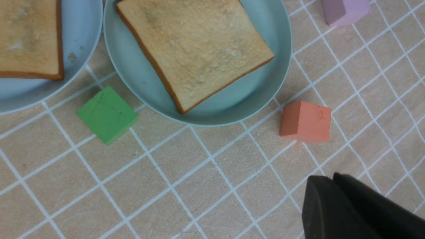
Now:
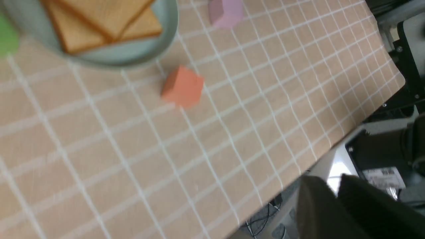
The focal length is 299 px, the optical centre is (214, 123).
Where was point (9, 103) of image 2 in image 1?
[138, 180]
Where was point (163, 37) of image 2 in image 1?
[275, 61]
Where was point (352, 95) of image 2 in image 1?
out of view
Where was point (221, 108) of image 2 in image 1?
[351, 133]
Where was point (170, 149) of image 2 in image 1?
[297, 193]
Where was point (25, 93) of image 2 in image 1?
[151, 165]
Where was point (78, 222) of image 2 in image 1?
out of view
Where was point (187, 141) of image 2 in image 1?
hidden
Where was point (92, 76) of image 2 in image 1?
[209, 130]
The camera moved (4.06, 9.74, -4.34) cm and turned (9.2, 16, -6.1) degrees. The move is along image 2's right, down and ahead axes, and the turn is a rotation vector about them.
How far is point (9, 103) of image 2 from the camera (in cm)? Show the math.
In image 1: (138, 180)
Lens distortion: small
Corrected for the turn = (138, 180) rotated by (-9.2, -16, 6.1) degrees = (23, 228)
Parallax in y = 228 - 103 = 125 px
Pixels from centre = 228 - 123 = 105 px
Depth = (focal length * move down - pixels from centre * move ahead) / parallax = (299 * 9.74 - 105 * (-4.34)) / 125 = (2912.26 - (-455.7)) / 125 = 3367.96 / 125 = 26.9 cm
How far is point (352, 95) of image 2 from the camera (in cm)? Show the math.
In image 1: out of view, so can't triangulate
Depth by eye ~ 60.8 cm
